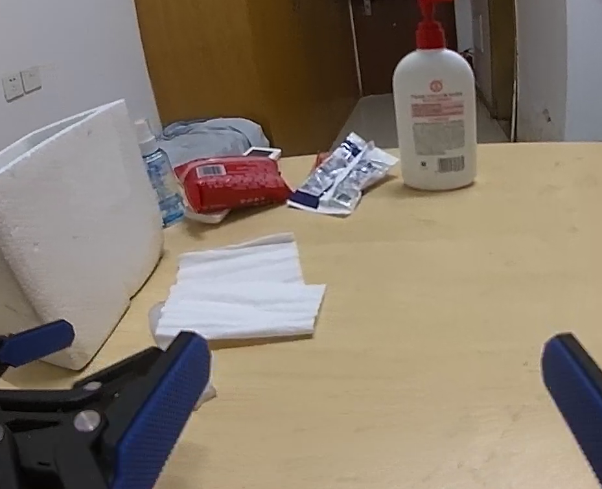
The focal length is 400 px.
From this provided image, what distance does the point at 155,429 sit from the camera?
0.08 meters

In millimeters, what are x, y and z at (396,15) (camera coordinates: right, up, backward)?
(865, 2269, -3387)

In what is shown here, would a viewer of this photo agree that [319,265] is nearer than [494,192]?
Yes

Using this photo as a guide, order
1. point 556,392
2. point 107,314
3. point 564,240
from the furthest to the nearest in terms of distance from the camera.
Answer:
point 107,314 → point 564,240 → point 556,392

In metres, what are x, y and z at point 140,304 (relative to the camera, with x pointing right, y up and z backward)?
(-0.147, -0.054, -0.339)

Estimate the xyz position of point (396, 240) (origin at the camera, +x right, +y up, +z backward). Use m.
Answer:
(0.083, 0.003, -0.338)

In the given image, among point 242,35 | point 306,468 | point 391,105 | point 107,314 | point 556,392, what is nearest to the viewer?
point 556,392

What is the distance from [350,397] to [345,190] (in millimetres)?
243

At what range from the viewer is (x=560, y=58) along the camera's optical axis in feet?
3.89

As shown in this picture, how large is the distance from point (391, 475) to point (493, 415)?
0.06m

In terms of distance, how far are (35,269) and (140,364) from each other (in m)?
0.14

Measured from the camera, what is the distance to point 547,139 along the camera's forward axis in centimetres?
150.3

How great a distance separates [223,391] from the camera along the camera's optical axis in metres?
0.24

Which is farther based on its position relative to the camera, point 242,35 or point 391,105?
point 391,105

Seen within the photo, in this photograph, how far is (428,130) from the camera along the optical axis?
0.36 meters

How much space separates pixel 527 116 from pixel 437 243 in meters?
1.98

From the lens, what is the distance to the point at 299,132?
6.962ft

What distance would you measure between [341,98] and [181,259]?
301.0cm

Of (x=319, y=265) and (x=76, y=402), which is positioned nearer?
(x=76, y=402)

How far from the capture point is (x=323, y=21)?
2542 millimetres

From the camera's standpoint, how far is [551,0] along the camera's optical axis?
3.763 feet

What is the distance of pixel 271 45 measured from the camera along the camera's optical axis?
1.73 meters

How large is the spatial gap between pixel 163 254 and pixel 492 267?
31.9 cm
